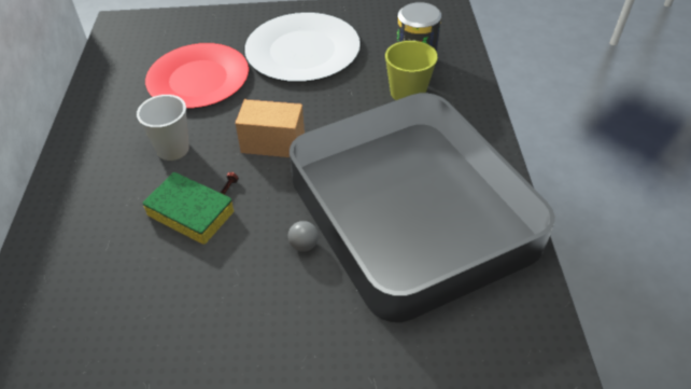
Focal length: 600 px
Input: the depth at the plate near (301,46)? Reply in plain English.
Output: The estimated depth of the plate near (301,46) from the camera is 46.5 in.
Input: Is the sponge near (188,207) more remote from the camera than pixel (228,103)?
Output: no
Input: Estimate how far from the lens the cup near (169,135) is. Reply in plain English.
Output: From where the picture was taken, the cup near (169,135) is about 36.7 in away.
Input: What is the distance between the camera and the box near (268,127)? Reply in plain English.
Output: The distance from the camera to the box near (268,127) is 37.0 in.
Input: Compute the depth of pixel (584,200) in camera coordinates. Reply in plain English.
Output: From the viewpoint of this photo, pixel (584,200) is 73.2 in away.
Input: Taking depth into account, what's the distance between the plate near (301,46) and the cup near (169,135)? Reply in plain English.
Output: From the plate near (301,46) to the cup near (169,135) it is 14.6 in.
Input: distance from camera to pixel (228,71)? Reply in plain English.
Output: Pixel (228,71) is at a depth of 44.4 in.
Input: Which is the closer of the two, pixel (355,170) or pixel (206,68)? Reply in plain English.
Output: The nearer to the camera, of pixel (355,170) and pixel (206,68), is pixel (355,170).
